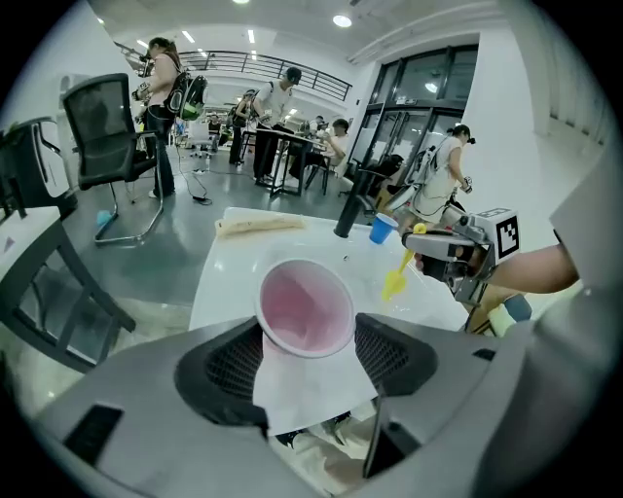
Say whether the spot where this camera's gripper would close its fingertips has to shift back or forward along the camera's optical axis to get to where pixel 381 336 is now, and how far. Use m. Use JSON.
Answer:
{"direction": "back", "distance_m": 0.048}

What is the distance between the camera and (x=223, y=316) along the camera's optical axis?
16.2 centimetres

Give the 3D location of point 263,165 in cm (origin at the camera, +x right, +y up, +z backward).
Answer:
(-61.8, 106.2, -179.3)

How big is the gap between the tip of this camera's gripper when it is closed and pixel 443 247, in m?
0.191

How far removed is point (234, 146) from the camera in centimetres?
247.6

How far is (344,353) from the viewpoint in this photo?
172mm

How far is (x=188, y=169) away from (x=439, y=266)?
119.91 inches

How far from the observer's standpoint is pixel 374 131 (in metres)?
3.468

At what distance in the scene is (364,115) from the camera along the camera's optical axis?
382.7 centimetres

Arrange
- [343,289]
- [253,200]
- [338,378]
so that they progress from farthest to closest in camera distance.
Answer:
[253,200]
[338,378]
[343,289]

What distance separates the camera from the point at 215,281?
0.634ft

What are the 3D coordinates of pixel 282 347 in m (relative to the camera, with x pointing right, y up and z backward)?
(-0.013, -0.052, -0.064)

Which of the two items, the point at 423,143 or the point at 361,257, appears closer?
the point at 361,257

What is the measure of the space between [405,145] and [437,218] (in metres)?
2.499

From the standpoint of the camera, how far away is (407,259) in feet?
0.704

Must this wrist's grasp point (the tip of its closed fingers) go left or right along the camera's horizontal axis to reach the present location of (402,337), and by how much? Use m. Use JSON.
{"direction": "right", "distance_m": 0.034}

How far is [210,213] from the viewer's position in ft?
3.824

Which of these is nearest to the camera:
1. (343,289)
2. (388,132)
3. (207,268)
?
(343,289)

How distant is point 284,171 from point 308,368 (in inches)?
89.61

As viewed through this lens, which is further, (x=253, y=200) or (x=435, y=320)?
(x=253, y=200)

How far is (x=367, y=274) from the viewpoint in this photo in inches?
12.90

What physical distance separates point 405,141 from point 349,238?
3.972 metres

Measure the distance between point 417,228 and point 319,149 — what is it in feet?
7.961

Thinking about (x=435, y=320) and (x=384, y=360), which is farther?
(x=435, y=320)

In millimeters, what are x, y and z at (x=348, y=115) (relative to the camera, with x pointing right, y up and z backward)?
(1442, 4690, -4187)

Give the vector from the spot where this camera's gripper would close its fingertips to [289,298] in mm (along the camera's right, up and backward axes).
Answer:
(-23, 11, -1)

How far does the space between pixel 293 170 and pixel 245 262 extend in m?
2.310
